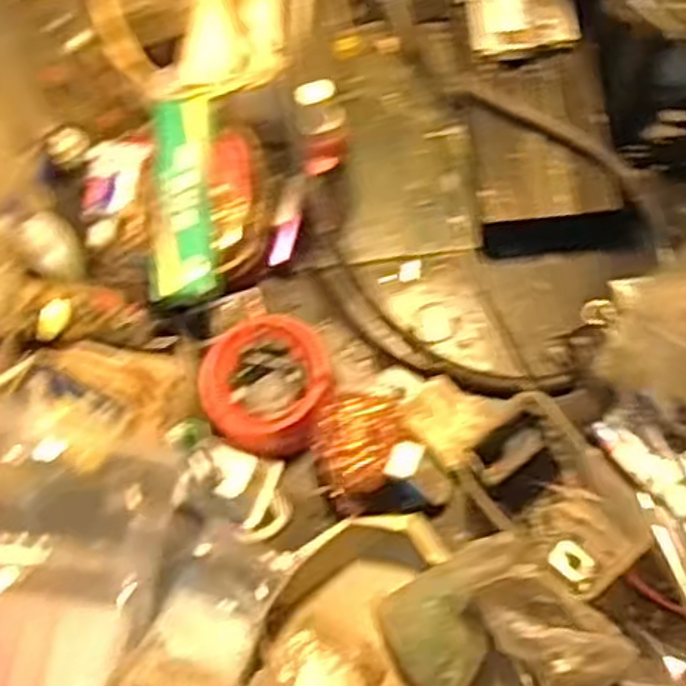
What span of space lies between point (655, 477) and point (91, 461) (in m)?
0.362

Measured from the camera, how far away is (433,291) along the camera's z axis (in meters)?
0.689

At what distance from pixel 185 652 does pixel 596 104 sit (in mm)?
445

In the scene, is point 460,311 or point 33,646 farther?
point 460,311

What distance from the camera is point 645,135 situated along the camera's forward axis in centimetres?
63.7

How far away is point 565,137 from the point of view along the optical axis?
0.630m

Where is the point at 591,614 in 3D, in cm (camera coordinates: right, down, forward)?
(14.6, 15.5, 56.0)

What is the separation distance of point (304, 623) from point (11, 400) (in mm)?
233

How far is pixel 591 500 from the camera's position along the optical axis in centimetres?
62.6

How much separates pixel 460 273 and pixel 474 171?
0.079 metres

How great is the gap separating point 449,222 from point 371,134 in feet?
0.316

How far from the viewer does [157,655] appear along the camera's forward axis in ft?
1.818

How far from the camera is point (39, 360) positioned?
645 mm

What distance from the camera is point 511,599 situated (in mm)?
587

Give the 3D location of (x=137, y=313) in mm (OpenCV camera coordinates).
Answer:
(-139, -23, 675)

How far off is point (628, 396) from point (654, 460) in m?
0.046

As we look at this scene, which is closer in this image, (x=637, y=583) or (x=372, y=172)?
(x=637, y=583)

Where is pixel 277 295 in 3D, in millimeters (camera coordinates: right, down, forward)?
(-45, -36, 690)

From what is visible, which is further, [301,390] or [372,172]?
[372,172]

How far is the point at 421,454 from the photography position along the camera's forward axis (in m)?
0.612

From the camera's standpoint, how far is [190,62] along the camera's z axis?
0.650 metres
